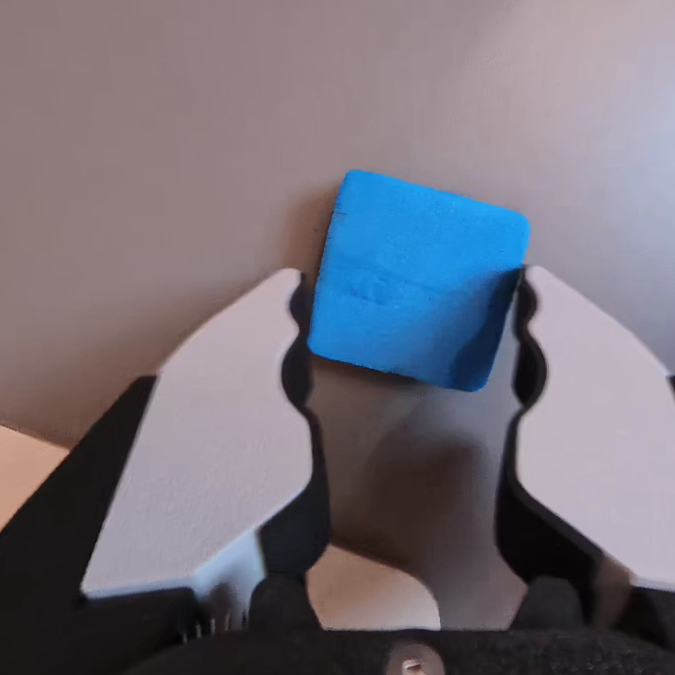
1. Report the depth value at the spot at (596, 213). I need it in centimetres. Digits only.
14.3
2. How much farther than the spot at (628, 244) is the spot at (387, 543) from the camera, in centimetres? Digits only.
2.7
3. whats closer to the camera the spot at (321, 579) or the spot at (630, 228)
spot at (630, 228)
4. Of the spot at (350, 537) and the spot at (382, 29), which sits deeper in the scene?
spot at (350, 537)
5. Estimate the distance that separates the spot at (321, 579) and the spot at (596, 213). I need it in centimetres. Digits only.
14.1
